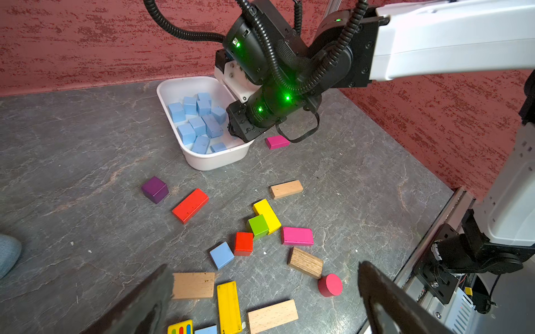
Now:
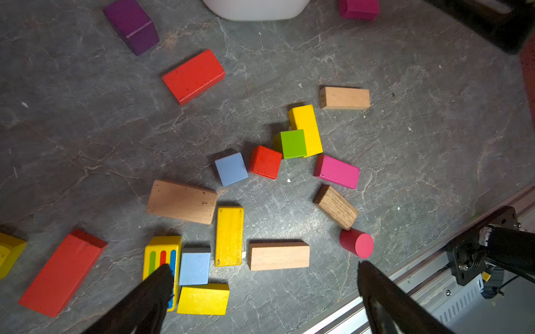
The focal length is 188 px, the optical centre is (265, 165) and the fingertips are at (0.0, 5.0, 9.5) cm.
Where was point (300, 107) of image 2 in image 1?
[258, 202]
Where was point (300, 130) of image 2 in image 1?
[261, 215]
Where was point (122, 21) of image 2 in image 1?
[150, 189]
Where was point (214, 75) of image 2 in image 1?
[202, 200]
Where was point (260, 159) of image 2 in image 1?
[239, 240]
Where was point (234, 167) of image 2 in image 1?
[223, 252]
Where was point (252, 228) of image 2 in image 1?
[245, 299]
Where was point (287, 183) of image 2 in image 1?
[264, 255]
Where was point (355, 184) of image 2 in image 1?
[312, 240]
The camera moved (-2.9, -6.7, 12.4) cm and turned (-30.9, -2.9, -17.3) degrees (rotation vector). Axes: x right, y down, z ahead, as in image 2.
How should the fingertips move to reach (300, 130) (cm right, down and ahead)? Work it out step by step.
Match in image 1: (261, 215)
Lens distortion: small
Corrected for the turn = (261, 215) rotated by (30.9, 2.9, 17.3) degrees = (271, 111)
Parallax in x = 271 - 300 = -29 px
Pixels from centre = 271 - 265 = 6 px
Depth = (focal length * move right - pixels from centre * move ahead) / parallax = (188 * (-2.9) - 6 * 12.4) / (-29) = (-545.2 - 74.4) / (-29) = -619.6 / (-29) = 21.4 cm
Right of the camera ~ 4.0 cm
Down from the camera ~ -3.7 cm
From the fingertips = (right, down, depth) - fingertips = (4.0, -3.7, 21.4) - (0.0, 5.0, 9.5) = (4.0, -8.7, 11.9) cm
Between the fingers? no
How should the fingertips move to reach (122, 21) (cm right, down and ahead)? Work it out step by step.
Match in image 1: (150, 189)
Lens distortion: small
Corrected for the turn = (150, 189) rotated by (30.9, 2.9, 17.3) degrees = (163, 45)
Parallax in x = 163 - 122 = 41 px
Pixels from centre = 163 - 265 = -102 px
Depth = (focal length * move right - pixels from centre * move ahead) / parallax = (188 * (-2.9) - (-102) * 12.4) / 41 = (-545.2 - (-1264.8)) / 41 = 719.6 / 41 = 17.6 cm
Right of the camera ~ -13.5 cm
Down from the camera ~ -12.7 cm
From the fingertips = (right, down, depth) - fingertips = (-13.5, -12.7, 17.6) - (0.0, 5.0, 9.5) = (-13.5, -17.7, 8.1) cm
Between the fingers? no
